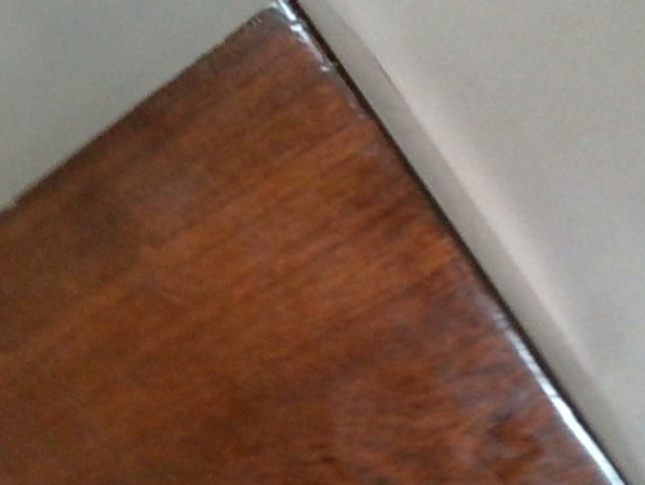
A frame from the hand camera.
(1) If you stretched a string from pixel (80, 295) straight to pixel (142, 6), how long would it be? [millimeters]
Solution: 250 mm
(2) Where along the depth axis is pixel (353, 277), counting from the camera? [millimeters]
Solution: 230 mm
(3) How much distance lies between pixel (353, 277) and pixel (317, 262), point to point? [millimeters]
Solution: 13 mm
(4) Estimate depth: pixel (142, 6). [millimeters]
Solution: 440 mm
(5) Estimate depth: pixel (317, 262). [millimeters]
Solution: 231 mm
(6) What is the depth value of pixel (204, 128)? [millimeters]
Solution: 229 mm
